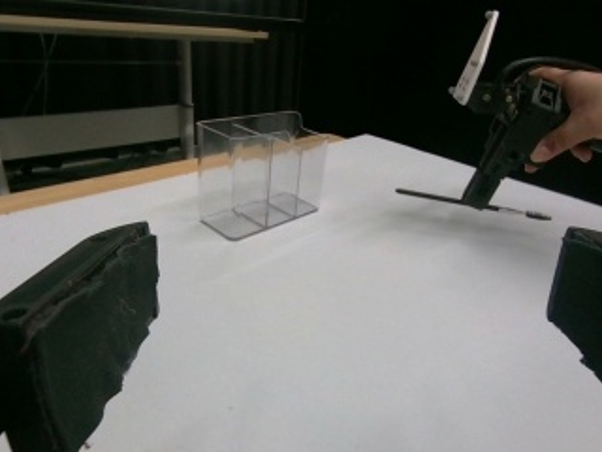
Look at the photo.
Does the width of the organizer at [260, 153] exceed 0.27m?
No.

